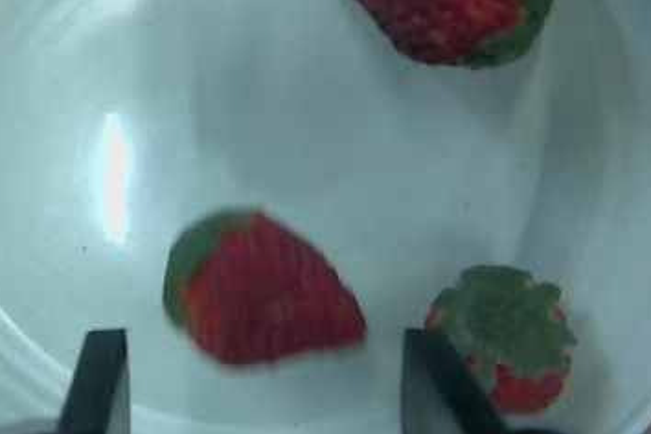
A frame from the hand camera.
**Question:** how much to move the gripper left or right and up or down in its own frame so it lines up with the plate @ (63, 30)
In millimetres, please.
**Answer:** Left: 41 mm / up: 62 mm.

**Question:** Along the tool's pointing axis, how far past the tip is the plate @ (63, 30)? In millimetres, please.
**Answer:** 29 mm.

